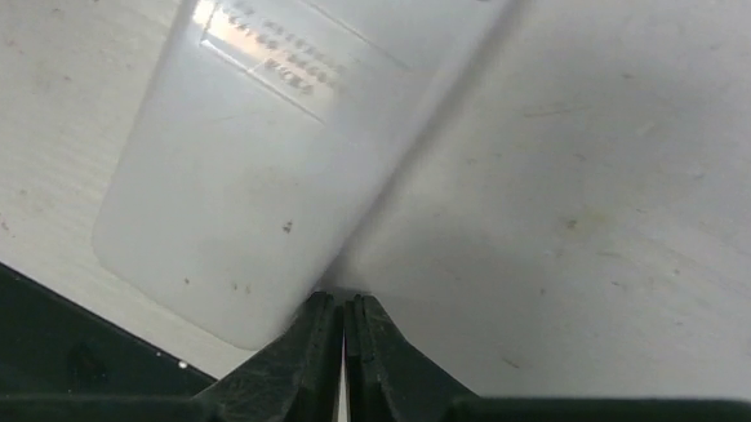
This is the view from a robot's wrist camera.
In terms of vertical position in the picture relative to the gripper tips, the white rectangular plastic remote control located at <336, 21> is further up.
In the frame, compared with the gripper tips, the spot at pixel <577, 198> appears higher.
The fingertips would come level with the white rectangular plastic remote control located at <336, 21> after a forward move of 16 millimetres.
